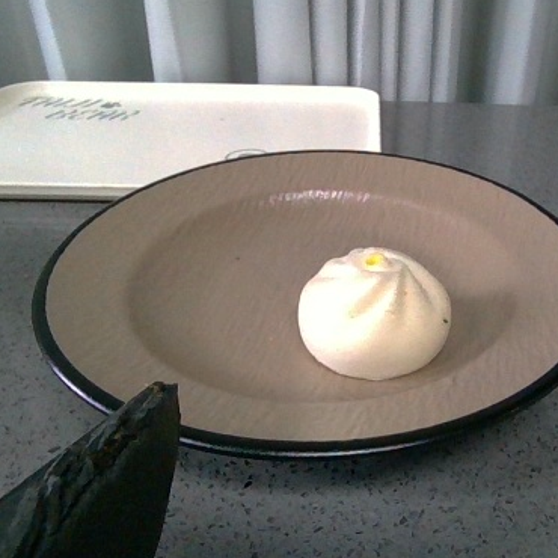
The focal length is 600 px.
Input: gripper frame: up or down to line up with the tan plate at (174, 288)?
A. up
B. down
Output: B
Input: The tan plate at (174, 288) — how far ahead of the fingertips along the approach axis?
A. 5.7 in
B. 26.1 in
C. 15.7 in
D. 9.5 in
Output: A
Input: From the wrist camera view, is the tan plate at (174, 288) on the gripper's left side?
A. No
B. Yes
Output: B
